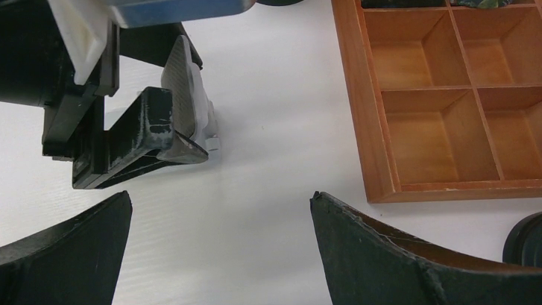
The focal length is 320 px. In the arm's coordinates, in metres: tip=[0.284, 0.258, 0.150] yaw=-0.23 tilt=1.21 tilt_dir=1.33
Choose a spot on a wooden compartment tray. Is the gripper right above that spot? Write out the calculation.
Wooden compartment tray: pixel (442, 63)
Spot straight below the gripper: (217, 232)
Error right in the picture ~ 0.218 m
Error up in the picture ~ 0.158 m
Picture right, in the arm's axes = (cos(yaw), sin(yaw)) = (cos(-0.23), sin(-0.23)) = (0.974, -0.228)
Picture up, in the arm's axes = (-sin(yaw), cos(yaw)) = (0.228, 0.974)
Move = error right * picture right + error up * picture up = 0.218 * (0.974, -0.228) + 0.158 * (0.228, 0.974) = (0.248, 0.104) m
Target = tip + move = (0.284, 0.258) + (0.248, 0.104) = (0.532, 0.362) m
Distance to move = sqrt(0.248**2 + 0.104**2) = 0.269 m
Lined up (within 0.02 m)? 0.269 >= 0.02, so no
